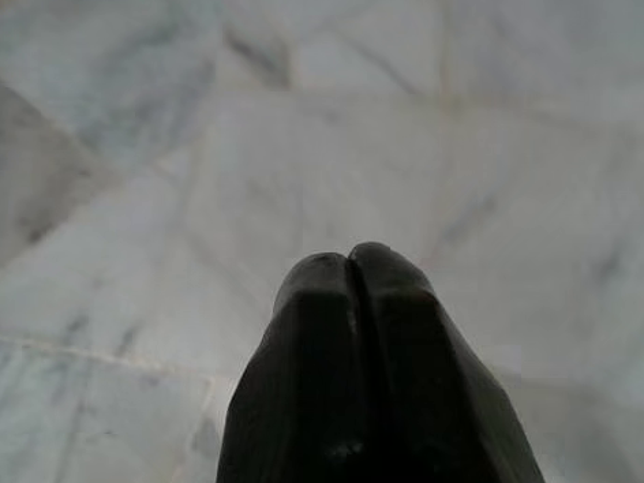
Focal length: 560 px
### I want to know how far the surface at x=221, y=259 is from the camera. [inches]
around 27.7 inches

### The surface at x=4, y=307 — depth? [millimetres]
around 739 millimetres

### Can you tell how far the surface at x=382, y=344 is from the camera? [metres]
around 0.065 metres

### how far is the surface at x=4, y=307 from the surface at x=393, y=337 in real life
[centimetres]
around 81.0 centimetres

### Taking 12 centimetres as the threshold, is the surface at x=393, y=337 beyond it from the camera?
no

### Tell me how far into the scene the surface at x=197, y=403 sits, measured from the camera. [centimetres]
around 67.9 centimetres

